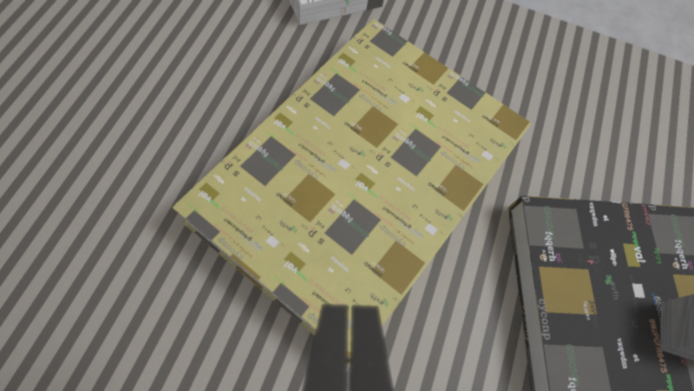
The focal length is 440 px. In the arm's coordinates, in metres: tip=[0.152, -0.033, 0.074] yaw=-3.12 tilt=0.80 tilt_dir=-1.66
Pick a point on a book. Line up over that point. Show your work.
Book: at (354, 178)
Going straight down, the gripper lands at: (316, 372)
Offset right in the image ≈ 0.016 m
Offset up in the image ≈ 0.111 m
Image right, in the arm's axes = (cos(yaw), sin(yaw)) = (cos(-3.12), sin(-3.12)) = (-1.000, -0.022)
Image up, in the arm's axes = (-sin(yaw), cos(yaw)) = (0.022, -1.000)
Move = offset right × image right + offset up × image up = 0.016 × (-1.000, -0.022) + 0.111 × (0.022, -1.000) = (-0.014, -0.111) m
Target = tip + move = (0.152, -0.033) + (-0.014, -0.111) = (0.138, -0.144) m
Distance to move = √((-0.014)² + (-0.111)²) = 0.112 m
Lined up already (within 0.02 m)? 0.112 ≥ 0.02, so no
